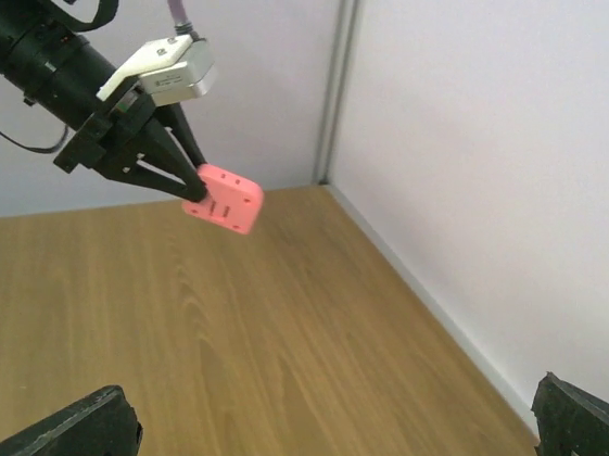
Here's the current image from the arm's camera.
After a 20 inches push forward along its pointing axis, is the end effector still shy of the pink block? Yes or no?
No.
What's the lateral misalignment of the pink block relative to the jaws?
Left by 3.5 inches.
